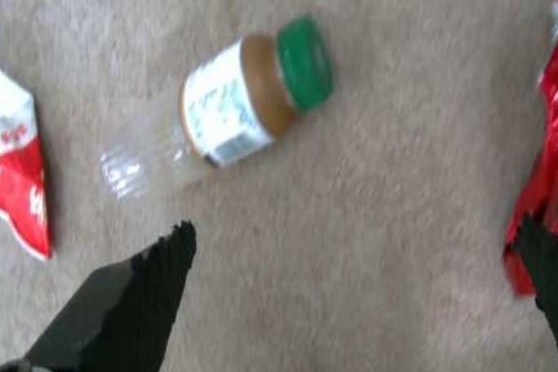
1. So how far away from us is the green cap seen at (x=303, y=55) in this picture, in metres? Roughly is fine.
0.23 metres
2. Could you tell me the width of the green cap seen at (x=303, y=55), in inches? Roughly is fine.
1 inch
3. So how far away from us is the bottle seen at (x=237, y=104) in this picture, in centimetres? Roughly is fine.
23 centimetres
